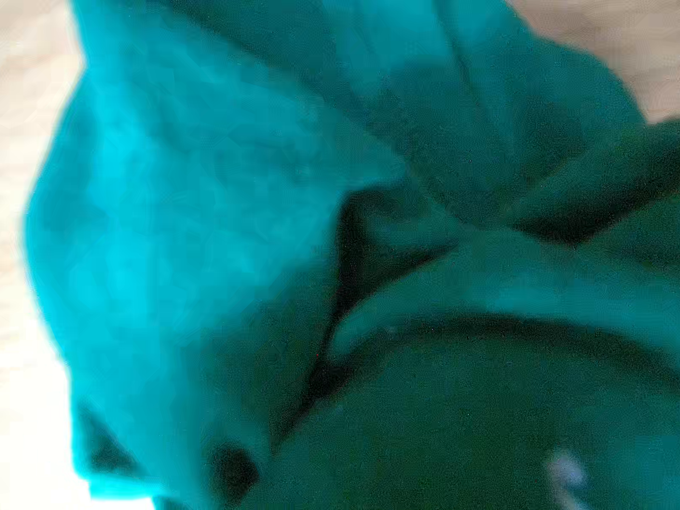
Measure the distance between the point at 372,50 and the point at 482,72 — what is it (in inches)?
1.33

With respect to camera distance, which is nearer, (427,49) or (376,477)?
(376,477)

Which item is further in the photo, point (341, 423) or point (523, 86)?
point (523, 86)

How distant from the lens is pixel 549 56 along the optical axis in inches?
3.42

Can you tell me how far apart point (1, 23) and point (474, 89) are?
15.8 cm

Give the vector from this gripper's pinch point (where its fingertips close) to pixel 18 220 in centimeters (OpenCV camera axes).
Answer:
(-11.4, -6.1, 0.5)

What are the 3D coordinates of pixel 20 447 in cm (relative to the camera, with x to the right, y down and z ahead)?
(-14.1, 7.9, 11.9)

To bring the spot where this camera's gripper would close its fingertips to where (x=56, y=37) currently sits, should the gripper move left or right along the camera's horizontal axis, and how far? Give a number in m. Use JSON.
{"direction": "left", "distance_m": 0.088}

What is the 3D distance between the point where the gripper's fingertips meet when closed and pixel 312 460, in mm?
37

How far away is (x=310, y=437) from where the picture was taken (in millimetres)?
64

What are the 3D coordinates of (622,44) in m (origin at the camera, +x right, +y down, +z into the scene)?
(0.081, -0.057, 0.086)

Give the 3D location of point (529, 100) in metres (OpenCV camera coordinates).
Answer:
(0.057, -0.044, 0.089)

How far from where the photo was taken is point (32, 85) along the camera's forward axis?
0.092 metres

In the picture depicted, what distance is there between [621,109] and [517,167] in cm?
3.2

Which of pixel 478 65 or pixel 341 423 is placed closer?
pixel 341 423

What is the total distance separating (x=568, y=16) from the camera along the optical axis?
8.5 cm

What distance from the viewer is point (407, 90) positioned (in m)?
0.087

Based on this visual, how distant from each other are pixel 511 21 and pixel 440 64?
23 millimetres

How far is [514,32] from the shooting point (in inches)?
3.38

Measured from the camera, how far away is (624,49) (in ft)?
0.282

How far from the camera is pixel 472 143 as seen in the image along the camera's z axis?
0.090 meters

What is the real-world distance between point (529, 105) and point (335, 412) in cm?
9.8

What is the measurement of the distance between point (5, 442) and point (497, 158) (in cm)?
22.5

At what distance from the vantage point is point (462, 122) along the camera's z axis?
0.089 m
